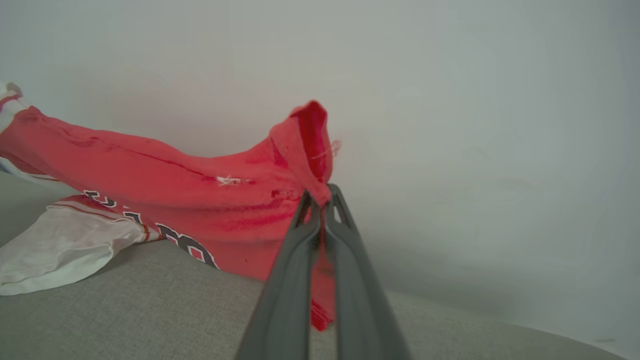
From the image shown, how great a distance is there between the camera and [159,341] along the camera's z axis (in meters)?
0.198

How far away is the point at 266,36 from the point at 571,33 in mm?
263

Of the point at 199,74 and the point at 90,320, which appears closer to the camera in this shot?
the point at 90,320

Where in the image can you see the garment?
[150, 169]

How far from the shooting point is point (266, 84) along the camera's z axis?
25.9 cm

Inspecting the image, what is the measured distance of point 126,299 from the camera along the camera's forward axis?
0.222m

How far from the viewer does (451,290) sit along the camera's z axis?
39.5 cm

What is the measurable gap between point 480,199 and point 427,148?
0.313 ft

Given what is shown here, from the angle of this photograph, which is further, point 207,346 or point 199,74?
point 199,74

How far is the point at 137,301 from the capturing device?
222mm

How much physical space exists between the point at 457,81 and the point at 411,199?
0.144 metres

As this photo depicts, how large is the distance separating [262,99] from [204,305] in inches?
8.55

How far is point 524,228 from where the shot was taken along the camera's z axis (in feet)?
0.954

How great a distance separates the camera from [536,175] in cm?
24.8

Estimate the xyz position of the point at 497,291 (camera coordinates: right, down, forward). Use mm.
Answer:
(285, 183, 375)

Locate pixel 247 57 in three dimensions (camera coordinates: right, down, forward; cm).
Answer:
(-7.3, -12.3, 24.9)

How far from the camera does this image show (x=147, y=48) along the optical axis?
26.8cm
